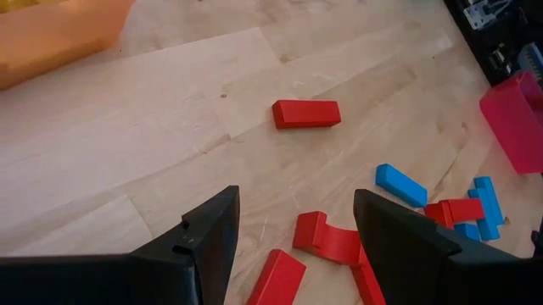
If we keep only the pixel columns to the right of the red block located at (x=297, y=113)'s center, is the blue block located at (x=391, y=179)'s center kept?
yes
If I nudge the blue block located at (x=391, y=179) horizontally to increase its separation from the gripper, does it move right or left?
right
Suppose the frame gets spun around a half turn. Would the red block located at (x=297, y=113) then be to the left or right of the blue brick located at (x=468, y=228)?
right
